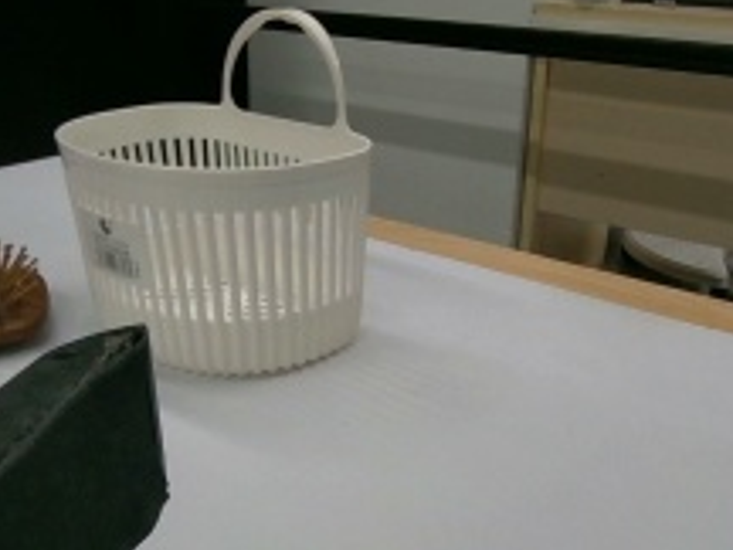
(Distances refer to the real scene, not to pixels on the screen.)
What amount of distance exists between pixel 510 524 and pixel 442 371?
0.11 m

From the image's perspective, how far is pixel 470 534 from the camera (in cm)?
24.6

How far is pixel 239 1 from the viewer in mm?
1525

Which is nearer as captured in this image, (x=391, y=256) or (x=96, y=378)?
(x=96, y=378)

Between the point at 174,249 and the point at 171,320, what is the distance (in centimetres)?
3.6

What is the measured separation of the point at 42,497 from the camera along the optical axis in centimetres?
6.9

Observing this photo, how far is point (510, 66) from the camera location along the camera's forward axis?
1.49 meters

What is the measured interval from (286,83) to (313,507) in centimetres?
164.4

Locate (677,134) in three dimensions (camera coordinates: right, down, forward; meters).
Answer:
(0.586, -0.266, 1.358)

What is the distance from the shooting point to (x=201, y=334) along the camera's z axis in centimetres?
33.2

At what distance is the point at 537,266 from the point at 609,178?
39.90 inches

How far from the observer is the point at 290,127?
1.342 feet

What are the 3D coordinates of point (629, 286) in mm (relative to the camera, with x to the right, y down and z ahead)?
(185, 8, 505)

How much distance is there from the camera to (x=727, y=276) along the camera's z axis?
184.1cm

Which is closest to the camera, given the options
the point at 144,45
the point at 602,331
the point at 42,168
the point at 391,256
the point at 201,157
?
the point at 602,331

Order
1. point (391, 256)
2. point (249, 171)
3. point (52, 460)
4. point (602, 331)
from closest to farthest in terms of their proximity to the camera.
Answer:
point (52, 460), point (249, 171), point (602, 331), point (391, 256)

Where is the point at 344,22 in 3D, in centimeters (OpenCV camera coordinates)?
(-3.5, -44.3, 132.2)

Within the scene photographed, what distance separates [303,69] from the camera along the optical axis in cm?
177.1

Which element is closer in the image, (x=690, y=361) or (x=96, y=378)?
(x=96, y=378)

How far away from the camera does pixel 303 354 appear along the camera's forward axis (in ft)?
1.15

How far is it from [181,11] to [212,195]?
4.623 ft

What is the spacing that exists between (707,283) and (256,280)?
1.78m

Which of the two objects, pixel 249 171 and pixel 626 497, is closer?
pixel 626 497
